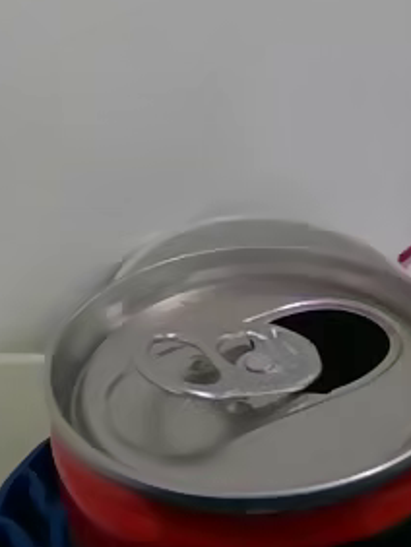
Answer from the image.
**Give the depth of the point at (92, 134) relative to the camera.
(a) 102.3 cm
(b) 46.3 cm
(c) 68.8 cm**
(b) 46.3 cm

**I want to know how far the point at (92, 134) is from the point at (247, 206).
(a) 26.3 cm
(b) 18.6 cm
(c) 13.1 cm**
(b) 18.6 cm

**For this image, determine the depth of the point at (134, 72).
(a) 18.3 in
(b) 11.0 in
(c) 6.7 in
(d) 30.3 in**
(a) 18.3 in

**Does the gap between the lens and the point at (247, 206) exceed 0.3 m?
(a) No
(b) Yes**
(b) Yes

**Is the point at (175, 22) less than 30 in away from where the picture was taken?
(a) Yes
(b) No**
(a) Yes

